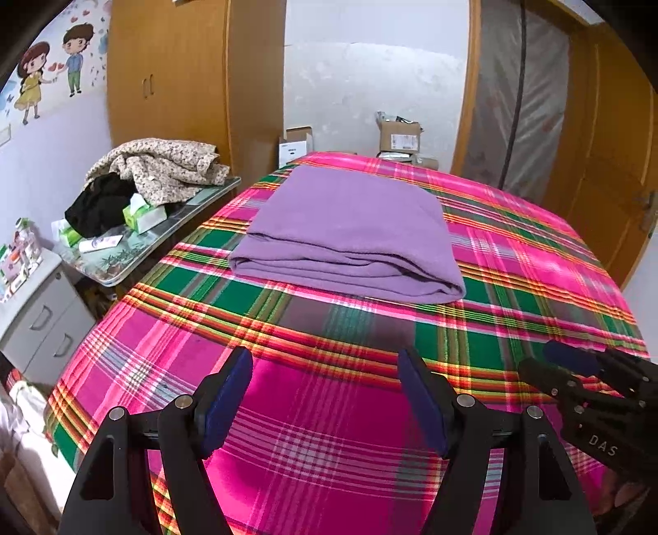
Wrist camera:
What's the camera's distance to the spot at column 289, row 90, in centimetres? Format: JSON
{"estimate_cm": 108.5}
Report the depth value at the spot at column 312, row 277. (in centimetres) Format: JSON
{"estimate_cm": 22.7}
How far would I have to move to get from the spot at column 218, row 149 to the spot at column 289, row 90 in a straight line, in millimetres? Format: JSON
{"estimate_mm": 629}
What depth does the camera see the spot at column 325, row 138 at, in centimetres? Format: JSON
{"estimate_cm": 124.1}
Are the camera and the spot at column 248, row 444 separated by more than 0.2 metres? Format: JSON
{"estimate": false}
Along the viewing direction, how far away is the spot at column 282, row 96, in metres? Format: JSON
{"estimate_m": 1.100}
